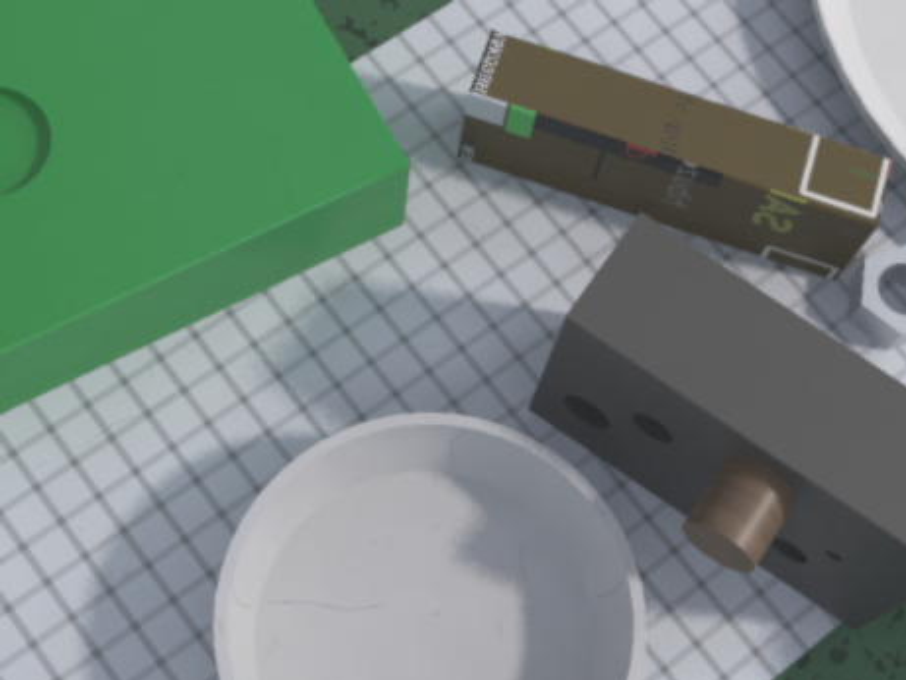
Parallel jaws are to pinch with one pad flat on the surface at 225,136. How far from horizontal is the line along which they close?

90 deg

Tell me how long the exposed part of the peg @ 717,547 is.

2.1 cm

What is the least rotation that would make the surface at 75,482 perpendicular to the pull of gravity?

0 deg

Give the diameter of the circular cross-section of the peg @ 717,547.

2.1 cm

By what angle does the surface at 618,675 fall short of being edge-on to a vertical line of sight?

11 deg

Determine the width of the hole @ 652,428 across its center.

1.2 cm

